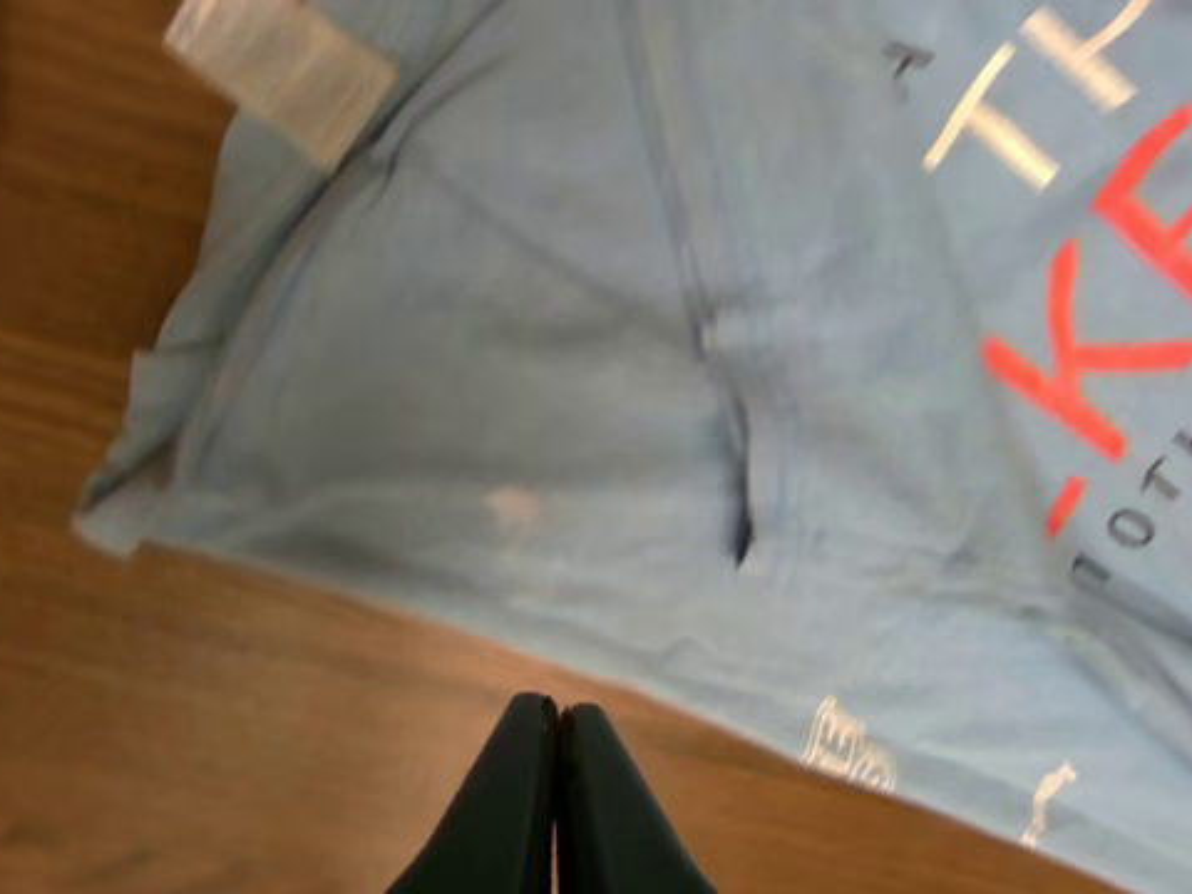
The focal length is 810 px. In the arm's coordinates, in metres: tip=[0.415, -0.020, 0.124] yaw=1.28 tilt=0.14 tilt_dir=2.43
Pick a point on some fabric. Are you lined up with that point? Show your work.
Fabric: at (711, 363)
Spot straight below the gripper: (530, 425)
Offset right in the image ≈ 0.046 m
Offset up in the image ≈ 0.017 m
Image right, in the arm's axes = (cos(yaw), sin(yaw)) = (cos(1.28), sin(1.28)) = (0.287, 0.958)
Image up, in the arm's axes = (-sin(yaw), cos(yaw)) = (-0.958, 0.287)
Move = offset right · image right + offset up · image up = 0.046 · (0.287, 0.958) + 0.017 · (-0.958, 0.287) = (-0.003, 0.049) m
Goal = tip + move = (0.415, -0.020) + (-0.003, 0.049) = (0.412, 0.029) m
Distance to move = √((-0.003)² + 0.049²) = 0.049 m
Lined up (within 0.02 m)? 0.049 ≥ 0.02, so no
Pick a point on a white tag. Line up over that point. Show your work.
White tag: at (264, 48)
Spot straight below the gripper: (530, 425)
Offset right in the image ≈ -0.060 m
Offset up in the image ≈ 0.090 m
Image right, in the arm's axes = (cos(yaw), sin(yaw)) = (cos(1.28), sin(1.28)) = (0.287, 0.958)
Image up, in the arm's axes = (-sin(yaw), cos(yaw)) = (-0.958, 0.287)
Move = offset right · image right + offset up · image up = -0.060 · (0.287, 0.958) + 0.090 · (-0.958, 0.287) = (-0.103, -0.032) m
Goal = tip + move = (0.415, -0.020) + (-0.103, -0.032) = (0.312, -0.052) m
Distance to move = √((-0.103)² + (-0.032)²) = 0.108 m
Lined up before the move (within 0.02 m)? 0.108 ≥ 0.02, so no
